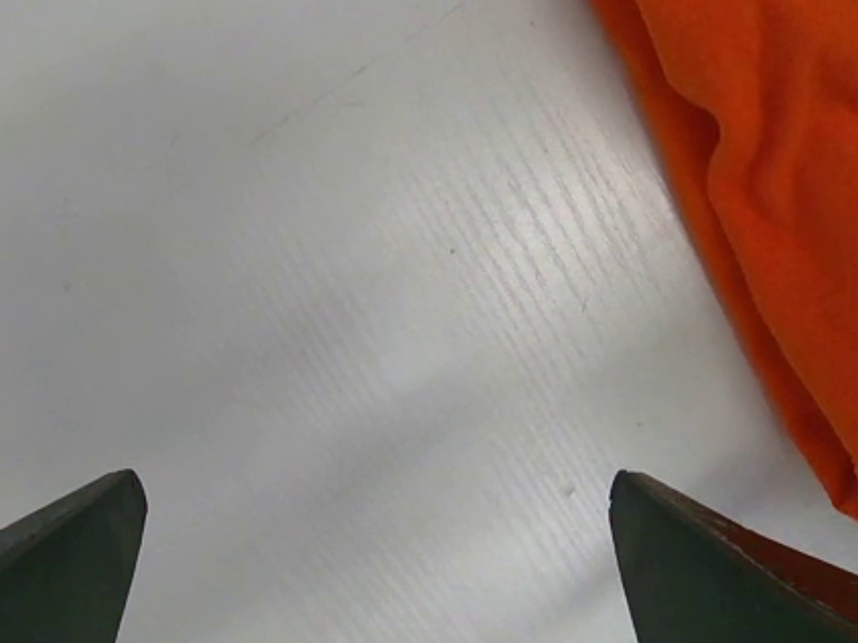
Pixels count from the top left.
Along the approach direction, how far is the orange cloth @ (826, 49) past the fingertips? Give it in mm. Use a full sentence. The gripper's remaining advance to be level with the orange cloth is 114mm.
Determine the left-right offset of the orange cloth from the fingertips. Give it in mm. Use a full sentence. The arm's lateral step to align the jaws with the orange cloth is 115mm to the right.
